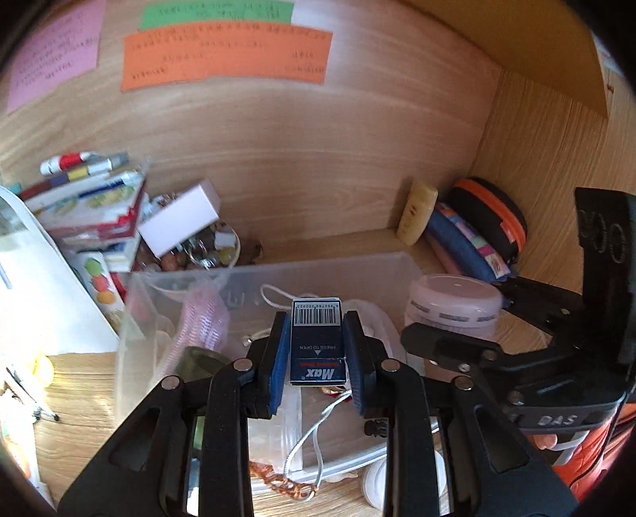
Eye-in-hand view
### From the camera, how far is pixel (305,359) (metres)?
Its depth is about 0.107 metres.

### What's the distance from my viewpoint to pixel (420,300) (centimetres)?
Estimated at 11.6 centimetres.

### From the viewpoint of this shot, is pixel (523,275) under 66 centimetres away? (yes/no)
yes

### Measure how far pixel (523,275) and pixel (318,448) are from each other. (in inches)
About 16.0 inches.

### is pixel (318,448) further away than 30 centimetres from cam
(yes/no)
no

